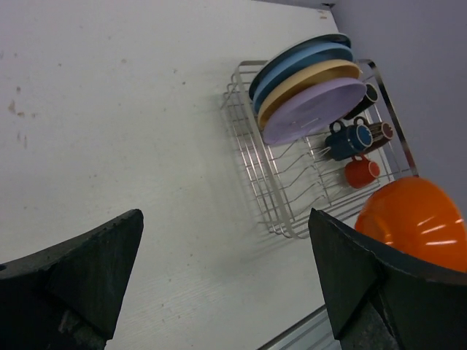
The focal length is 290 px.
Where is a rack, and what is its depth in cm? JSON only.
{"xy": [294, 178], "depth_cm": 60.7}
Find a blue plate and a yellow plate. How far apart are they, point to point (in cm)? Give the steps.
Blue plate: at (323, 51), depth: about 43.3 cm
Yellow plate: at (326, 71), depth: about 43.1 cm
Offset across the image: about 3.1 cm
Depth offset = 43.3 - 43.1 = 0.2 cm
Straight-line distance = sqrt(offset across the image^2 + depth offset^2) = sqrt(3.1^2 + 0.2^2) = 3.1 cm
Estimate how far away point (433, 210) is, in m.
0.252
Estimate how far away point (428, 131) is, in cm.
73.3
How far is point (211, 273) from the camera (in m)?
0.474
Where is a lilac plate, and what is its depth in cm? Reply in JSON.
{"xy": [319, 105], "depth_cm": 52.6}
